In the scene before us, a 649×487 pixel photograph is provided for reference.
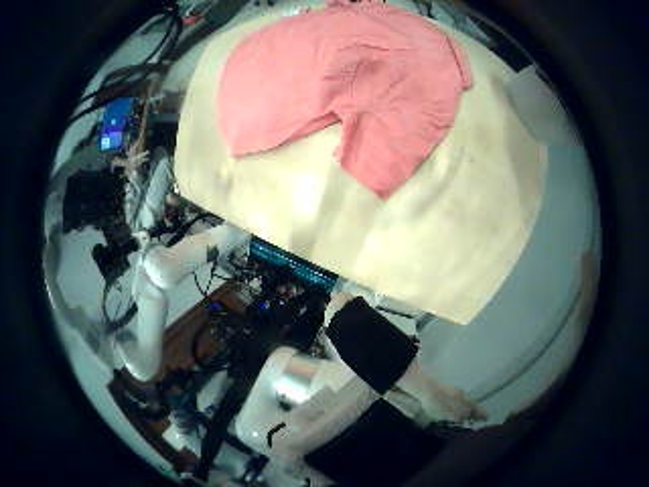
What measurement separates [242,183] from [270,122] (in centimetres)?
17.6

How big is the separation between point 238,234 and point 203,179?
23.5 cm

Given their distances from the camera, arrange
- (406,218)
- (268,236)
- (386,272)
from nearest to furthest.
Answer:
(406,218), (386,272), (268,236)

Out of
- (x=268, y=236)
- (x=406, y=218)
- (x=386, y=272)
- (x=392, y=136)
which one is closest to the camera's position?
(x=392, y=136)

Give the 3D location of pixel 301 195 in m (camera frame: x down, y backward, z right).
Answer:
(-0.097, -0.332, -0.042)

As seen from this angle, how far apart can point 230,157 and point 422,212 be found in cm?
49.4

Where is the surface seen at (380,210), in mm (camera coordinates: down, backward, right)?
(-58, -286, 119)

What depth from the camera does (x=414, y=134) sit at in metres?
0.208

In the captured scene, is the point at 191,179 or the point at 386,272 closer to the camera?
the point at 386,272

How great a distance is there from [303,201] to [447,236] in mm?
316

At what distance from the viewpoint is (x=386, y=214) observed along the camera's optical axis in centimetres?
28.4

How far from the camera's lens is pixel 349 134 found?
22.8 centimetres

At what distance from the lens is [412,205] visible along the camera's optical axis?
10.25 inches

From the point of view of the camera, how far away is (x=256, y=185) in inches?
14.27

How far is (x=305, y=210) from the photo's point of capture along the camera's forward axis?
342mm

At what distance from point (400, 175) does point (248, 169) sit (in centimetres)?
35.6

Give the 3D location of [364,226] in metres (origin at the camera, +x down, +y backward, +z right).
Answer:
(-0.027, -0.309, 0.091)

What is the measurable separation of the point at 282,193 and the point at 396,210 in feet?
0.823

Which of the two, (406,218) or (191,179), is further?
(191,179)

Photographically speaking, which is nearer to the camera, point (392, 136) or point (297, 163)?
point (392, 136)

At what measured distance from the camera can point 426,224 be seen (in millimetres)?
261

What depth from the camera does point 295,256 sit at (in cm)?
46.8

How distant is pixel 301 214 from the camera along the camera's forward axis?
349 mm
